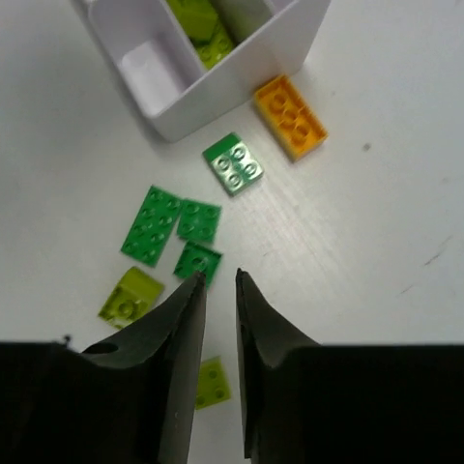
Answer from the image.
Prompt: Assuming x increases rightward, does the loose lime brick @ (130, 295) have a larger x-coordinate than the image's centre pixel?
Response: no

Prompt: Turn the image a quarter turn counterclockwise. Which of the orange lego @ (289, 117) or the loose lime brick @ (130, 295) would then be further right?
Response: the loose lime brick

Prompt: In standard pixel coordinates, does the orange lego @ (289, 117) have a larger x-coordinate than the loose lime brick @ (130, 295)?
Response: yes

